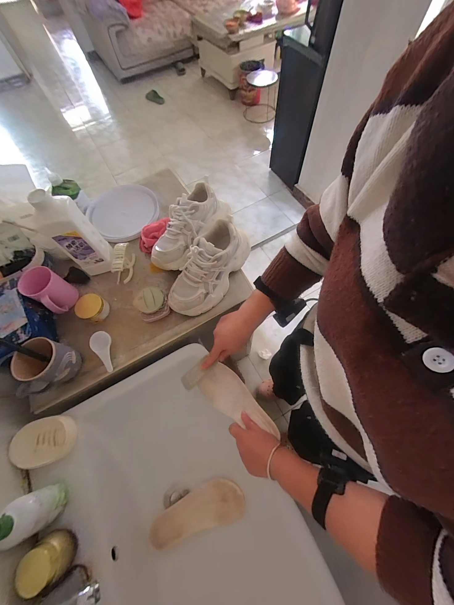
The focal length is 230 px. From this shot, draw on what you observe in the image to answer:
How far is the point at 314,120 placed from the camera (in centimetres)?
123.2

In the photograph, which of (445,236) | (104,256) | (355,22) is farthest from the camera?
(355,22)

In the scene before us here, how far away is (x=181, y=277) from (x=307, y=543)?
2.138 feet

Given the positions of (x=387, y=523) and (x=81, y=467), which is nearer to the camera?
(x=387, y=523)

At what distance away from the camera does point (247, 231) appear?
164.5 cm

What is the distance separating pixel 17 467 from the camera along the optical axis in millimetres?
451

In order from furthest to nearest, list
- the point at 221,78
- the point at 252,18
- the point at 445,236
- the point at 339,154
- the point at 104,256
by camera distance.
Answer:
the point at 221,78
the point at 252,18
the point at 339,154
the point at 104,256
the point at 445,236

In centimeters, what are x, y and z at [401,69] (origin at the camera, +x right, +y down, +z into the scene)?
(13.7, -18.3, 17.8)

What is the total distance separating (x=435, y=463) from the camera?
0.152 meters

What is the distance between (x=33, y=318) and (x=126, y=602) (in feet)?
1.909

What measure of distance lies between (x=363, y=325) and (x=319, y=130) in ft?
4.929

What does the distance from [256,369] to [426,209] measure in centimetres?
124.0

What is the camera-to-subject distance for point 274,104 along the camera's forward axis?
6.826 feet

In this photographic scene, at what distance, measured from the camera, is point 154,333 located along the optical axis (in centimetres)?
56.6

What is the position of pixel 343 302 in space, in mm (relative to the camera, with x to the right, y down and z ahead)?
(110, 0, 214)

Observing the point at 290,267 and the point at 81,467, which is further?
the point at 81,467

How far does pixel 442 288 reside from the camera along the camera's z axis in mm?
156

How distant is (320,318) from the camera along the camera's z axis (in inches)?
10.25

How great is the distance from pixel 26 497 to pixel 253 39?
9.742 feet

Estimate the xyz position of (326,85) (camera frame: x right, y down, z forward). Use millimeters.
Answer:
(476, -1033, 1083)

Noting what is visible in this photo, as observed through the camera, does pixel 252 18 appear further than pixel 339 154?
Yes

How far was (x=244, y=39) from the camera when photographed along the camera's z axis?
5.996ft

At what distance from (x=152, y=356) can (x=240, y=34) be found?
2586mm
